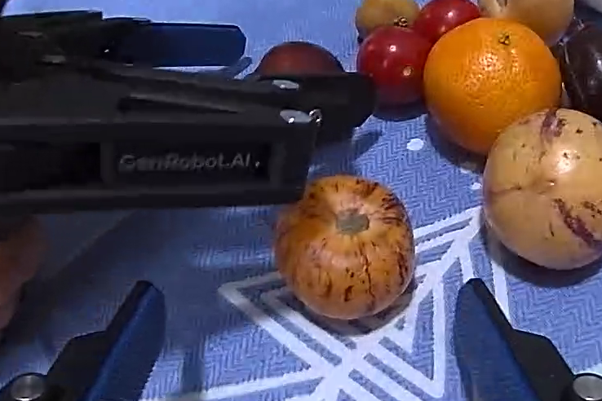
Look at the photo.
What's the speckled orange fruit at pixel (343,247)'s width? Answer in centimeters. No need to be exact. 4 cm.
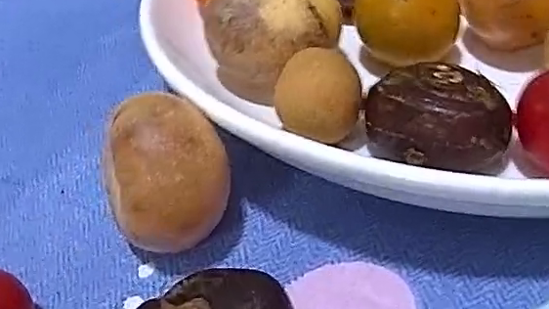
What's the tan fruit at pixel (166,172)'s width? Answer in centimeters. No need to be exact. 3 cm.
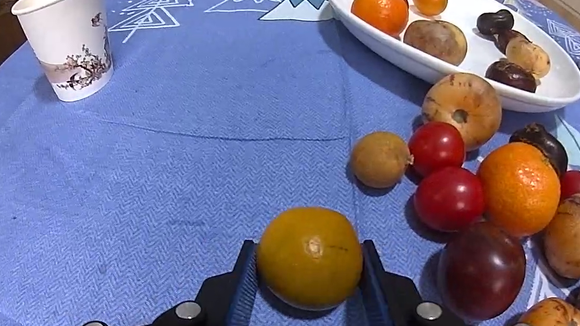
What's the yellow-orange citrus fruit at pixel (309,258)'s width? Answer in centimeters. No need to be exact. 4 cm.
